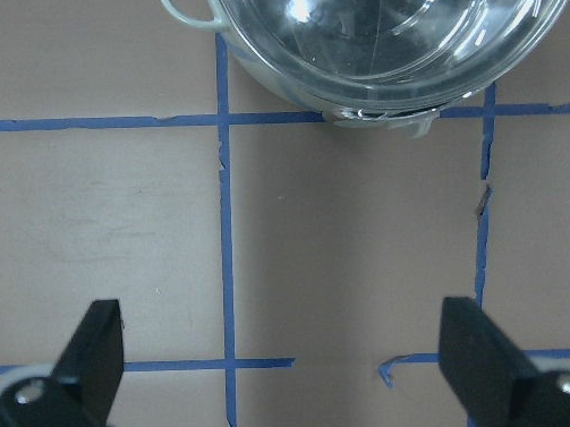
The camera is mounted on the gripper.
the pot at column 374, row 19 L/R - Right
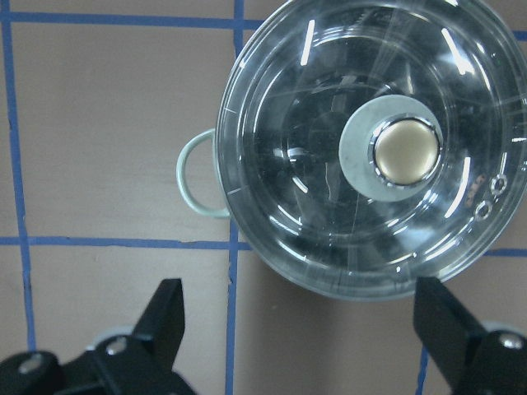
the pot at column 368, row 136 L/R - Right
